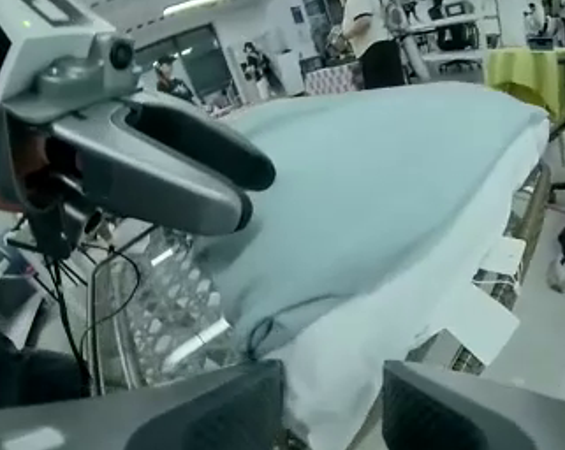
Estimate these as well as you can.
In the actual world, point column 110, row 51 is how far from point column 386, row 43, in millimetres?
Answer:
That's roughly 2106 millimetres.
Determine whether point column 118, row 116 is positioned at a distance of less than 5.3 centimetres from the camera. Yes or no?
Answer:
no
